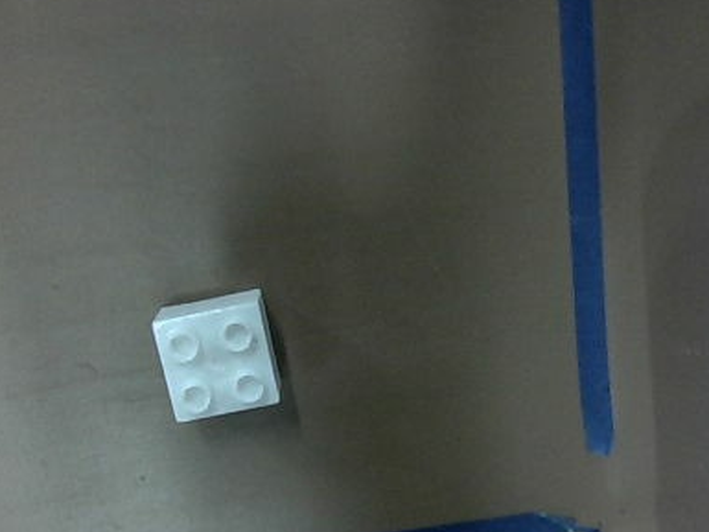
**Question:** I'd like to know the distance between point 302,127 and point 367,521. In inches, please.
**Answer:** about 5.1 inches

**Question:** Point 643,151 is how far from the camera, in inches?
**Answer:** about 10.4 inches

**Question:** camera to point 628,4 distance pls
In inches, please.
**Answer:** about 10.1 inches

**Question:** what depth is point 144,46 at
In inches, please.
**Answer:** about 9.8 inches

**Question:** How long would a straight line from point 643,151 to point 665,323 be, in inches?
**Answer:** about 2.2 inches

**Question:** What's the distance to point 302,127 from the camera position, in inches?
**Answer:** about 10.1 inches

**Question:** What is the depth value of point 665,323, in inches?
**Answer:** about 10.8 inches

